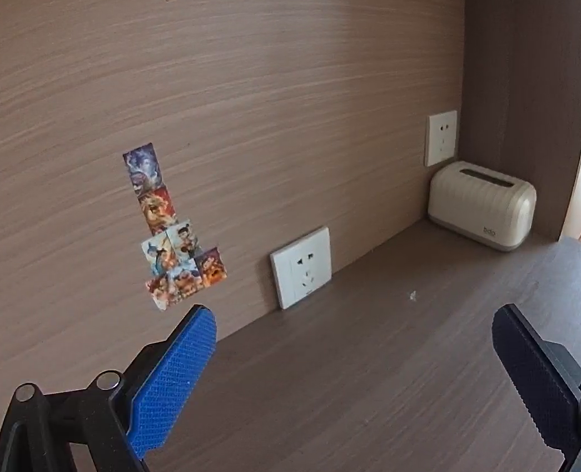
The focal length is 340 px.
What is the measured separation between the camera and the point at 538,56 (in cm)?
35.7

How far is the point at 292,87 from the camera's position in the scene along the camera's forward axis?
32.0cm

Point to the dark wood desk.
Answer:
(349, 400)

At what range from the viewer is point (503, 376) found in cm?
28.6

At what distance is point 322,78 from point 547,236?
45.7 centimetres

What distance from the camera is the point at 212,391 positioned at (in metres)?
0.333

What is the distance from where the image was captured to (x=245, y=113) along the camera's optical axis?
30.4cm

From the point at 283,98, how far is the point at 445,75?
0.301 metres

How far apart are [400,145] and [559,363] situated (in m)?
0.432

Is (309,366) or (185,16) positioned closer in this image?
(185,16)

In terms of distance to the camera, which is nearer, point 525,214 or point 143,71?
point 143,71

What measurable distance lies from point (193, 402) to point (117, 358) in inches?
3.66

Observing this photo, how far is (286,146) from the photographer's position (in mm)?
347

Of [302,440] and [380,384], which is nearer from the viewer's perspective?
[302,440]

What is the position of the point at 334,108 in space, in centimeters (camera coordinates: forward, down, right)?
(36.1, -14.2, 4.6)

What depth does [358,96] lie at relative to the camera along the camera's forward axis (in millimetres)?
374

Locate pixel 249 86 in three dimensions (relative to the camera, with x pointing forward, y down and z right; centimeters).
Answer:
(29.5, -13.7, -4.2)

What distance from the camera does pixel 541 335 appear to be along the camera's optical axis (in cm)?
31.2
